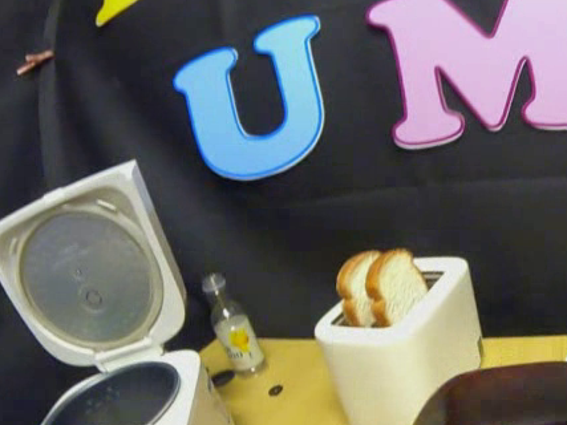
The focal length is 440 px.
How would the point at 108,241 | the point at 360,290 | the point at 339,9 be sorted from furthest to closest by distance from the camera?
the point at 339,9, the point at 108,241, the point at 360,290

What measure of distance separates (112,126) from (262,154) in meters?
0.364

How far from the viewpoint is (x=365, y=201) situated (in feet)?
2.259

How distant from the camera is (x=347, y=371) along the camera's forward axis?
397 millimetres

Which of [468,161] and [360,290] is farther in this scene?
[468,161]

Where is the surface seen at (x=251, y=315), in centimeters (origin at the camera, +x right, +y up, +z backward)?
(-7.1, -23.1, -85.0)

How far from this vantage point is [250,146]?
2.525 feet

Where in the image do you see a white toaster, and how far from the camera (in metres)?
(400,349), 0.359 metres

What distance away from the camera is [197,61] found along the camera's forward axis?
30.81 inches

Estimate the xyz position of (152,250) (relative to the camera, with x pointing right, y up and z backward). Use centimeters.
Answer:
(-14.6, -3.9, -44.9)

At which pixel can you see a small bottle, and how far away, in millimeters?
(234, 326), 649 millimeters

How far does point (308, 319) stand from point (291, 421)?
305mm

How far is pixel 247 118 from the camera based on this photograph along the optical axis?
76.1cm

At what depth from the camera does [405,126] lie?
0.630m

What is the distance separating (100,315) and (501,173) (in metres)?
0.598

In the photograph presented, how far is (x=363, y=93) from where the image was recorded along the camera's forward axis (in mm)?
652

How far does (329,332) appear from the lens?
0.407m

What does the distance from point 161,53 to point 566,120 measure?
766 millimetres

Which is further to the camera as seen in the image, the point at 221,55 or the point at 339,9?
the point at 221,55
